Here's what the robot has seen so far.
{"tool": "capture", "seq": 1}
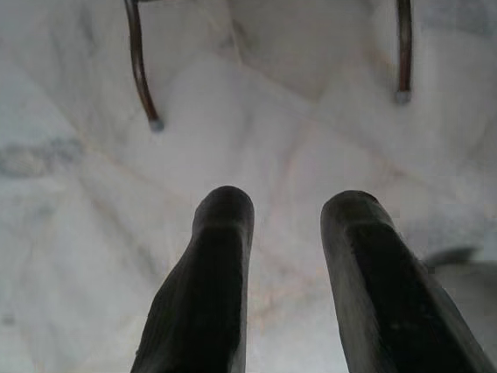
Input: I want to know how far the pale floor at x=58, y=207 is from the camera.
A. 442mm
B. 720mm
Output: B.
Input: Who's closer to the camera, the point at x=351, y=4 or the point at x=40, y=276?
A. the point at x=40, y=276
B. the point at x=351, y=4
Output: B.
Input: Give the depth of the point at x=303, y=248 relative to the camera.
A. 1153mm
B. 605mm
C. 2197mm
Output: B.
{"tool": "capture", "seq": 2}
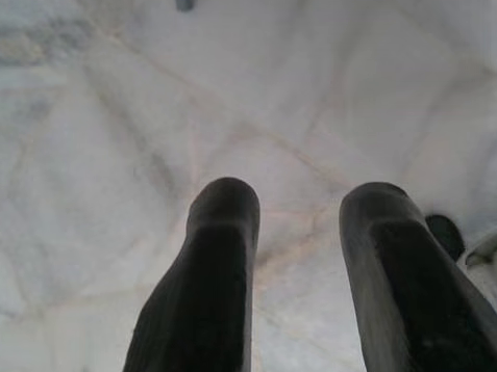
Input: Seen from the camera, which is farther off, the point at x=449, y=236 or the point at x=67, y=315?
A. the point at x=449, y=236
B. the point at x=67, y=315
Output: B.
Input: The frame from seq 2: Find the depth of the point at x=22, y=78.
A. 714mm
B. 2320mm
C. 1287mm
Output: A.
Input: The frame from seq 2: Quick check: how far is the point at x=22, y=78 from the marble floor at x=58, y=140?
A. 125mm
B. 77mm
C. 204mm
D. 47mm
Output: A.
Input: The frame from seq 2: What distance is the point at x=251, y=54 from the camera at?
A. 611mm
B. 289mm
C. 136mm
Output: A.
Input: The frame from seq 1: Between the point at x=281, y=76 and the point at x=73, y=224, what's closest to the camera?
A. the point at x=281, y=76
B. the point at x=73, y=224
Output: A.
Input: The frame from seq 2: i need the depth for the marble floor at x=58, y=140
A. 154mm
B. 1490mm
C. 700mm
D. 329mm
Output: C.
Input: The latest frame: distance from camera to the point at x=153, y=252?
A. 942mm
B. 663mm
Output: B.
